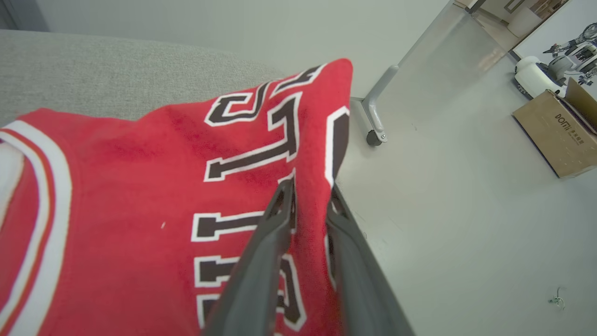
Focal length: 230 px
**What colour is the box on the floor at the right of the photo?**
Brown

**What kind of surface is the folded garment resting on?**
A grey, fabric-like surface

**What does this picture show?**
A gripper is at the edge of a red garment with white-and-black lettering, lying on a grey surface above a pale floor with a cardboard box.

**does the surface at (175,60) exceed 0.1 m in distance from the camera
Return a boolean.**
True

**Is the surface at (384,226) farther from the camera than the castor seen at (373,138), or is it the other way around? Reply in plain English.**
The castor seen at (373,138), I'd say.

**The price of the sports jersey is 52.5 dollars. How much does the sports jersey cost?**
The sports jersey costs 52.5 dollars.

